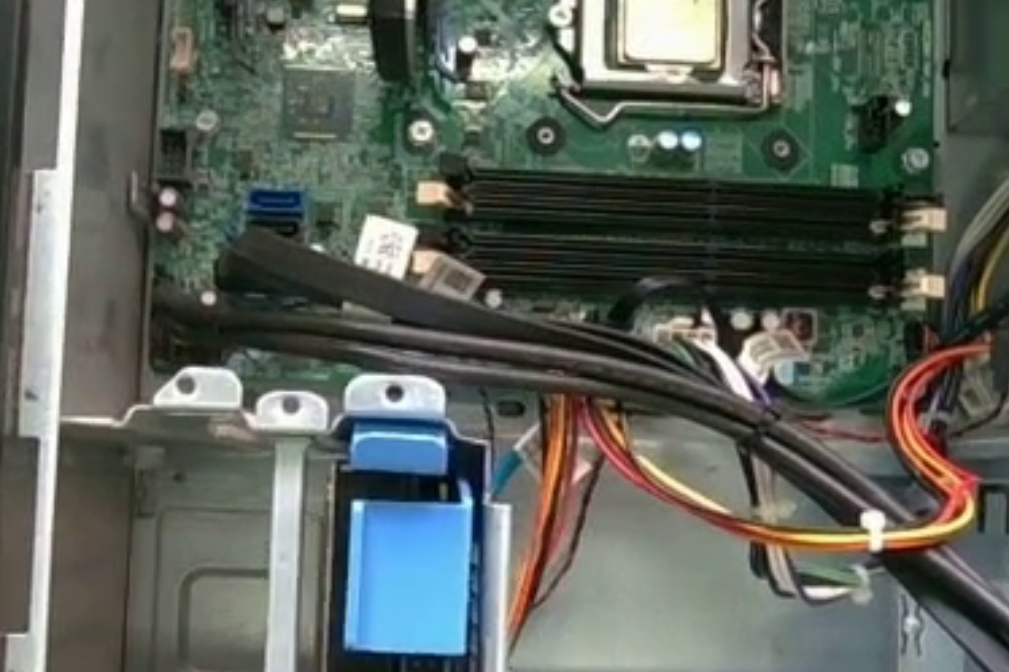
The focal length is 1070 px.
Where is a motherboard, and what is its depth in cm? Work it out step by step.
Location: (551, 36)
Endpoints: (164, 72), (933, 80)
Apparent span = sqrt((933 - 164)^2 + (80 - 72)^2) = 769 px
Physical span: about 24.4 cm
Distance from the camera = focal length * physical span / apparent span = 1070 * 24.4 / 769 = 34.0 cm
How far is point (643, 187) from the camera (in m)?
0.33
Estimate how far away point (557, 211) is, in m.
0.33
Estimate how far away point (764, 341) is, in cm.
31.7
